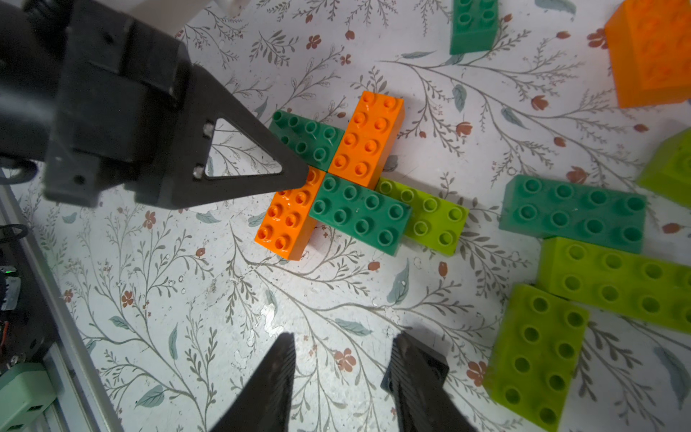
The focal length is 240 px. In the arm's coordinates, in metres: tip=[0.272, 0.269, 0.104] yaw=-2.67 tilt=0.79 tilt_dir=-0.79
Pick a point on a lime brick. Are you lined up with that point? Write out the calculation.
Lime brick: pixel (436, 220)
Spot straight below the gripper: (379, 321)
Gap right in the picture ~ 0.044 m
Gap up in the picture ~ 0.062 m
Picture right, in the arm's axes = (cos(yaw), sin(yaw)) = (cos(-2.67), sin(-2.67)) = (-0.891, -0.454)
Picture up, in the arm's axes = (-sin(yaw), cos(yaw)) = (0.454, -0.891)
Move = gap right * picture right + gap up * picture up = 0.044 * (-0.891, -0.454) + 0.062 * (0.454, -0.891) = (-0.011, -0.075) m
New position = tip + move = (0.272, 0.269) + (-0.011, -0.075) = (0.261, 0.194) m
Length of the move = sqrt((-0.011)**2 + (-0.075)**2) = 0.076 m
Lined up (within 0.02 m)? 0.076 >= 0.02, so no
